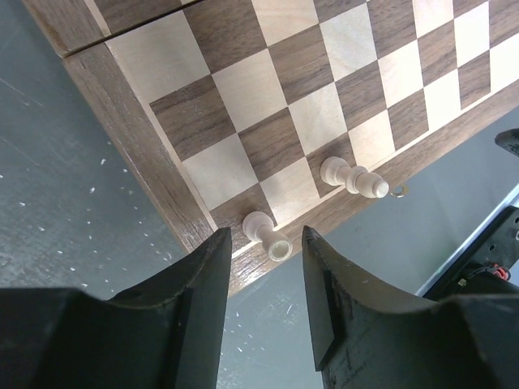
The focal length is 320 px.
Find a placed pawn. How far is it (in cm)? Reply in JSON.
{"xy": [258, 224], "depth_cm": 17.0}
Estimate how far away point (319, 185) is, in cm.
18.8
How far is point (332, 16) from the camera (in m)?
0.158
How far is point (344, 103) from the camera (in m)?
0.177
